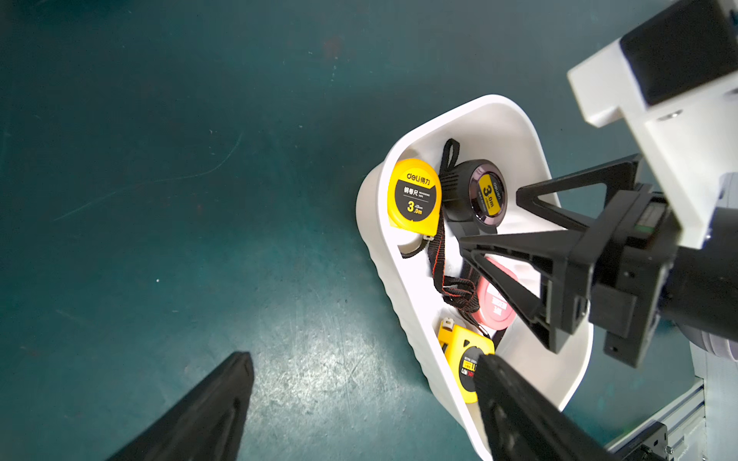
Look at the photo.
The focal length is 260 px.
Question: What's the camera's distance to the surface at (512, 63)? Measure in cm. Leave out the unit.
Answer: 29.2

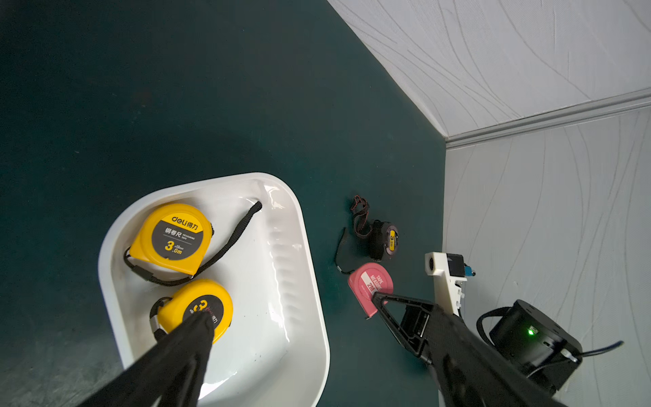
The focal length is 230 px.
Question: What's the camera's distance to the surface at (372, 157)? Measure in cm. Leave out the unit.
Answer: 43.9

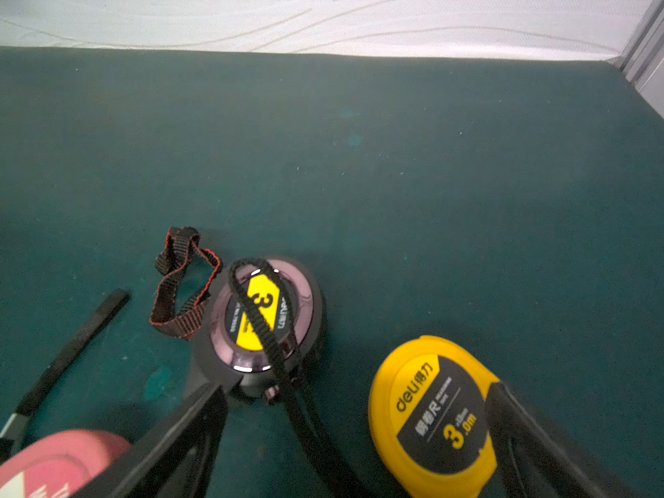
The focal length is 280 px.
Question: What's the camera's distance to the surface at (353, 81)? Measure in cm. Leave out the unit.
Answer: 33.9

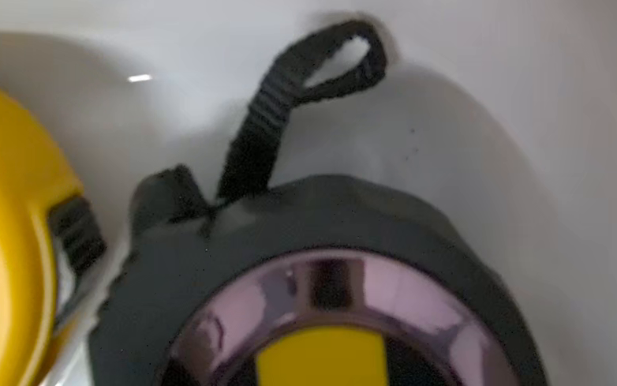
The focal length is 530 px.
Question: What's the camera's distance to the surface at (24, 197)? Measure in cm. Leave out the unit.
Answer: 7.8

